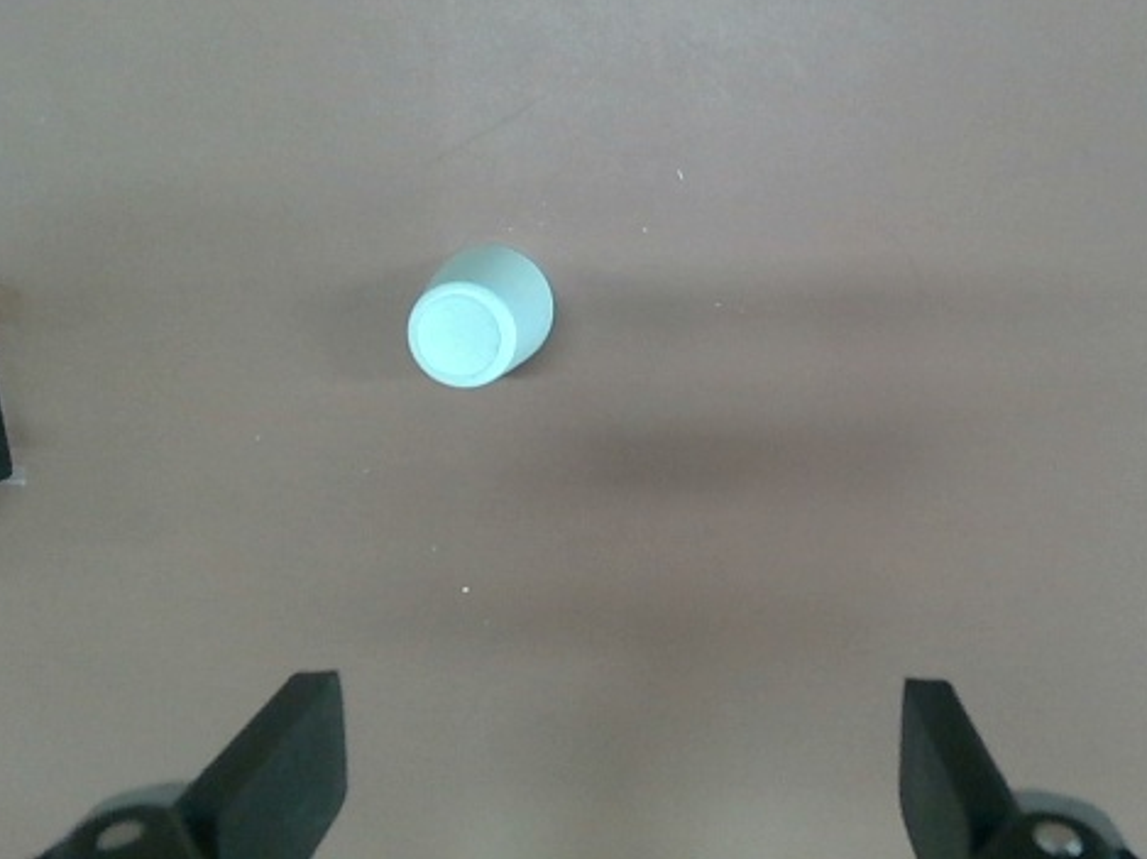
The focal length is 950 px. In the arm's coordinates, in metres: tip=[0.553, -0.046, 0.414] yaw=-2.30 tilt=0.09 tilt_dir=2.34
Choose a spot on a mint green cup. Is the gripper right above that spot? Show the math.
Mint green cup: at (483, 316)
Going straight down, the gripper lands at: (674, 316)
Offset right in the image ~ -0.097 m
Offset up in the image ~ 0.015 m
Image right, in the arm's axes = (cos(yaw), sin(yaw)) = (cos(-2.30), sin(-2.30)) = (-0.666, -0.746)
Image up, in the arm's axes = (-sin(yaw), cos(yaw)) = (0.746, -0.666)
Move = offset right * image right + offset up * image up = -0.097 * (-0.666, -0.746) + 0.015 * (0.746, -0.666) = (0.076, 0.062) m
New position = tip + move = (0.553, -0.046) + (0.076, 0.062) = (0.629, 0.016) m
Length of the move = sqrt(0.076**2 + 0.062**2) = 0.098 m
Lined up (within 0.02 m)? 0.098 >= 0.02, so no
